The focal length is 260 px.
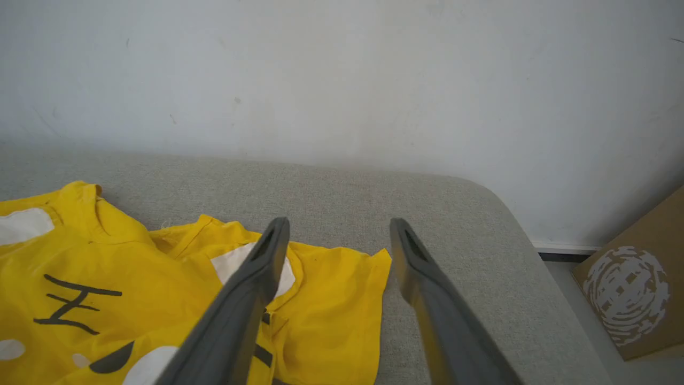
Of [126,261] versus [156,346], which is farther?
[126,261]

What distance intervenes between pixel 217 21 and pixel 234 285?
1.360 feet

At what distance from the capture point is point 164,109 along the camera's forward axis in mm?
459

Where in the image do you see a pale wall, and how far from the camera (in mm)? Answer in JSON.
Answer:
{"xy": [342, 81], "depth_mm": 417}

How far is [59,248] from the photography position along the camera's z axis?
233 millimetres

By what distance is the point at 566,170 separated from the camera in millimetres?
528

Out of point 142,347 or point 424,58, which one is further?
point 424,58

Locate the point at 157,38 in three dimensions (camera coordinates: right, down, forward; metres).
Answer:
(-0.266, -0.223, 0.379)

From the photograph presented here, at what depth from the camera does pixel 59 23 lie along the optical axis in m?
0.36

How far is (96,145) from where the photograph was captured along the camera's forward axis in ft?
1.69

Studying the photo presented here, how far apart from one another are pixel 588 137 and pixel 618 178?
168 mm

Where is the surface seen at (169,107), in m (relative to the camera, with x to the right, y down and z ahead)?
(-0.296, -0.144, 0.456)

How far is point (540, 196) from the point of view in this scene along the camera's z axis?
1.906 ft

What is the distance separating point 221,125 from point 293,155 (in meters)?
0.14

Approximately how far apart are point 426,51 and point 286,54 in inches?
8.12

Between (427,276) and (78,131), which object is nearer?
(427,276)

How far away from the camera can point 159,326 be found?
0.20 m

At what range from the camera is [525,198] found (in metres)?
0.59

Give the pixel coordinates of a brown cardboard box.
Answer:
[636, 289]
